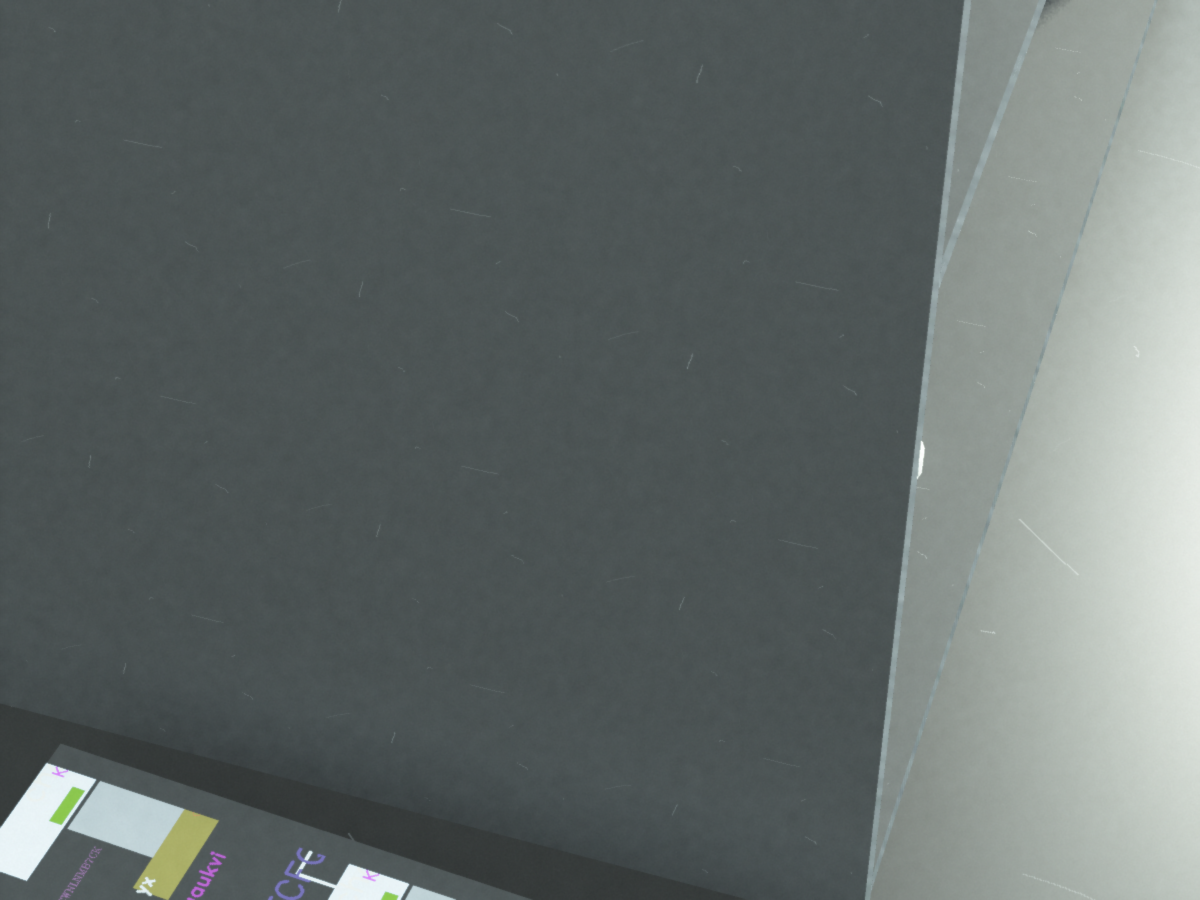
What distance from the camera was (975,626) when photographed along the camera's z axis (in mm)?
648

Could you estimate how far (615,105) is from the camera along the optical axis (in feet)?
1.514

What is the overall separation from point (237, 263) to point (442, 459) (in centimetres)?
5.4

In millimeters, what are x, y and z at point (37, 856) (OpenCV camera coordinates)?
(-112, 81, 566)

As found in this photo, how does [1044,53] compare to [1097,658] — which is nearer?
[1097,658]

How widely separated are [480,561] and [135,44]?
0.405 feet

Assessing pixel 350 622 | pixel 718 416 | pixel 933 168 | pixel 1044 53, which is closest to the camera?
pixel 933 168

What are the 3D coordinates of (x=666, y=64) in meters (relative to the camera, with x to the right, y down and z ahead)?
(0.011, -0.062, 0.453)

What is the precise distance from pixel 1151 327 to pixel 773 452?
0.815ft

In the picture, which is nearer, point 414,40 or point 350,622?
point 414,40

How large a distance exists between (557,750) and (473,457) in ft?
0.262

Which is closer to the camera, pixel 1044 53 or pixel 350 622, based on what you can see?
pixel 350 622

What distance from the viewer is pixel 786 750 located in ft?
1.824

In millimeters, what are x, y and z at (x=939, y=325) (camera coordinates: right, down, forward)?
(85, -31, 713)

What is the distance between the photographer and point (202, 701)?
0.606 metres

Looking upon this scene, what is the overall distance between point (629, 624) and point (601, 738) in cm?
3.6

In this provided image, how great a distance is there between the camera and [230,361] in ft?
1.744

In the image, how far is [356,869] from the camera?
56.4cm

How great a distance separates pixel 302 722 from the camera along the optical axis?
60.0 cm

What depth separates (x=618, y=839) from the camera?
592 millimetres

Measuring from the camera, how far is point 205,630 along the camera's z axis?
1.933 feet

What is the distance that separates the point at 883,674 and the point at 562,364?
8.7 cm

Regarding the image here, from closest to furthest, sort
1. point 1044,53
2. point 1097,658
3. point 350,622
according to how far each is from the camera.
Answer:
point 350,622 < point 1097,658 < point 1044,53
